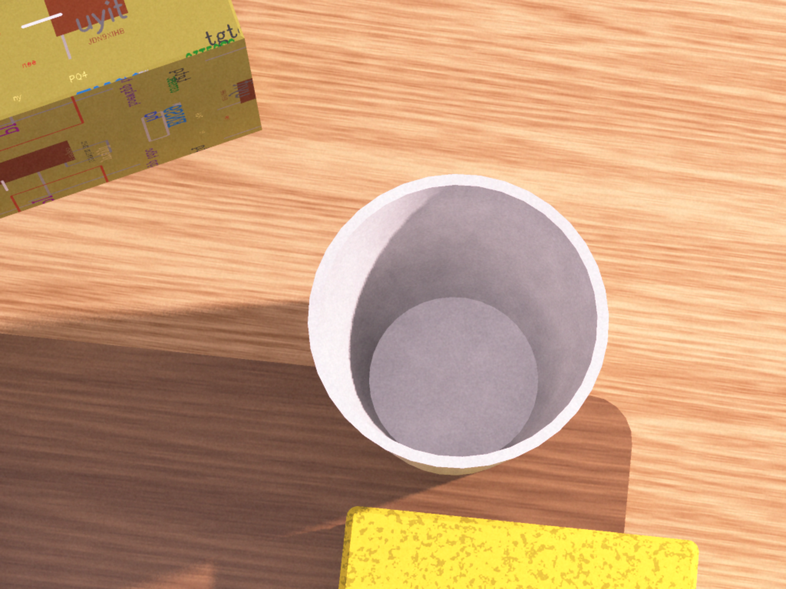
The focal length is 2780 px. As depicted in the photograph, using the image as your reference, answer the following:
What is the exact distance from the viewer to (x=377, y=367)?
2.718ft

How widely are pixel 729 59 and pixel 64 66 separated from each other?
215mm

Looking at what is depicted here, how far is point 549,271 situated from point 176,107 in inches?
4.62

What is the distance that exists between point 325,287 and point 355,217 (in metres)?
0.020

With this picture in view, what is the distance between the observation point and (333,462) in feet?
2.711

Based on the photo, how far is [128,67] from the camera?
2.482 feet

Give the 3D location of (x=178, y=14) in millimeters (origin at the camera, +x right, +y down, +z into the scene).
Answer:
(-59, -76, 760)

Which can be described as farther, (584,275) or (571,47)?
(571,47)

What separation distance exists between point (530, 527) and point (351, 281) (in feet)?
0.288

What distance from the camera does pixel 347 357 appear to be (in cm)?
78.8

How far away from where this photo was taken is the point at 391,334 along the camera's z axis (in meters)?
0.831

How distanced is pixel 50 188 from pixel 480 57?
0.137 metres

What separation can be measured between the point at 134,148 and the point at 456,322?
0.356 feet

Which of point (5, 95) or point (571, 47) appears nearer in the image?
point (5, 95)

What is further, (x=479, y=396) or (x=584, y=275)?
(x=479, y=396)

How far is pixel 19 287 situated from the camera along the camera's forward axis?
2.753 feet

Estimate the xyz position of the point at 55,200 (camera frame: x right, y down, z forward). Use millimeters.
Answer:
(-102, -29, 845)

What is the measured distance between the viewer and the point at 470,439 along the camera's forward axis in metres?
0.824

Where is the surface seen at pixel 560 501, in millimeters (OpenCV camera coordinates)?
(50, 61, 823)

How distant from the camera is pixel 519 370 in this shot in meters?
0.828

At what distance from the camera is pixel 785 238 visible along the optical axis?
0.841 meters
